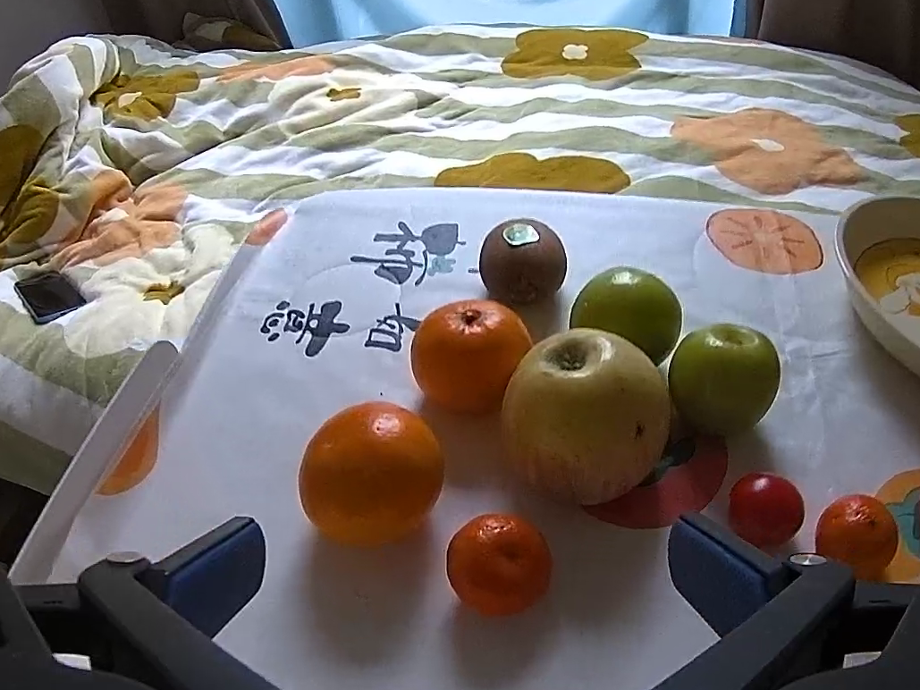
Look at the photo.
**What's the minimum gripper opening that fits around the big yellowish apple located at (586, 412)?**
roughly 6.8 cm

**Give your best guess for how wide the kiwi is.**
roughly 4.8 cm

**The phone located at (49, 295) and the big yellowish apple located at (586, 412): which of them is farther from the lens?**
the phone

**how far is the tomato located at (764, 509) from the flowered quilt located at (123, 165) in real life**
roughly 108.9 cm

